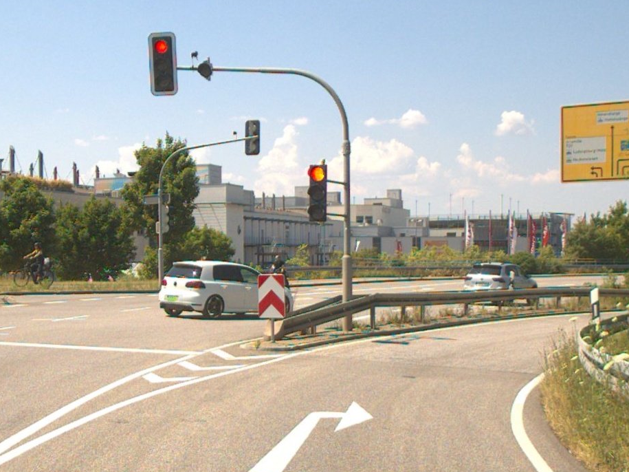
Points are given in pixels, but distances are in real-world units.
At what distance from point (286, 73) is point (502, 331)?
26.4 ft

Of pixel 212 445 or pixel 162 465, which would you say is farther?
pixel 212 445

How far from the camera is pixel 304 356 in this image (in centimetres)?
1839

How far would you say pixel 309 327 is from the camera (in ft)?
75.6

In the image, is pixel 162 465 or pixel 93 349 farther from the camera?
pixel 93 349

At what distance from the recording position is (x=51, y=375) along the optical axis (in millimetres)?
14154

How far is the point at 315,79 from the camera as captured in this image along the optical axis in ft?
82.9

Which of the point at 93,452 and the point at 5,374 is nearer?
the point at 93,452

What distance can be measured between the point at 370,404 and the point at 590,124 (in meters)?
43.8

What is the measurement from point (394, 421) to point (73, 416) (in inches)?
127

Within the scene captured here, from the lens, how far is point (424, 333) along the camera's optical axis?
83.1ft

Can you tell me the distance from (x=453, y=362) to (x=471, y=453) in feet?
29.7

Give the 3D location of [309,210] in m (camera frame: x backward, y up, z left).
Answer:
(-23.23, 0.51, 0.11)

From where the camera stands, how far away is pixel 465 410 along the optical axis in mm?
12537

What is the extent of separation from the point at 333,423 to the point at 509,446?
181 cm

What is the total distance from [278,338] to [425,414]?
8.52 m

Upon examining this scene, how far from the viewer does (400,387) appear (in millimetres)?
14687

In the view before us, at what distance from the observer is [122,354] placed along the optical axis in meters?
17.6

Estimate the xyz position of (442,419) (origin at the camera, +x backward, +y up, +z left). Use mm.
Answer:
(-11769, -1829, -1328)

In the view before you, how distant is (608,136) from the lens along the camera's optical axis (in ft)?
177

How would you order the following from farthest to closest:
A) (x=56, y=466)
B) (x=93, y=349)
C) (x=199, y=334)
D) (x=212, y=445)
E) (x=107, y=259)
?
(x=107, y=259)
(x=199, y=334)
(x=93, y=349)
(x=212, y=445)
(x=56, y=466)

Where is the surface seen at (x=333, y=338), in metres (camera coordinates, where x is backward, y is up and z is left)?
(-22.15, -1.95, -0.38)

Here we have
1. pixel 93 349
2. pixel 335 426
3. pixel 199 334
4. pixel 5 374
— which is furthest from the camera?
pixel 199 334
